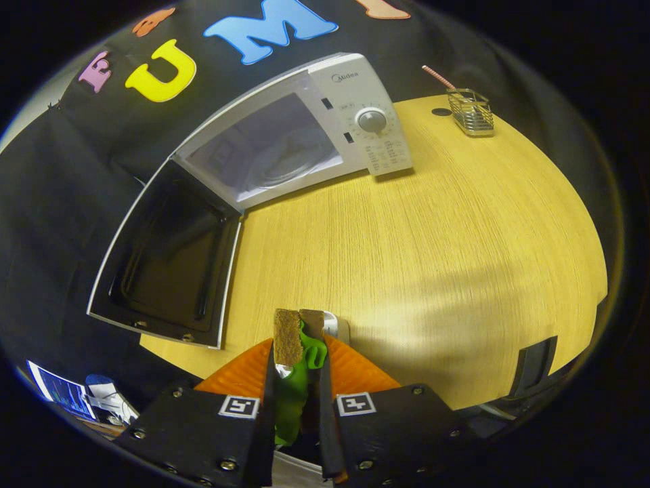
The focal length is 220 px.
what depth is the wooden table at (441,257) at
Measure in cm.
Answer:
Roughly 26.8 cm from the viewpoint.
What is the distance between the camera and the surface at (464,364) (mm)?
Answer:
The surface at (464,364) sits about 182 mm away.
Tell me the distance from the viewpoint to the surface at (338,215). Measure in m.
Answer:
Looks like 0.372 m.
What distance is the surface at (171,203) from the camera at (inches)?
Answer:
Somewhere near 12.4 in.
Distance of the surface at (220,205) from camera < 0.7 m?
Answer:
yes
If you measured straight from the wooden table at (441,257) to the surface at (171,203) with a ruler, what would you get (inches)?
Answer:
It's about 17.1 in.
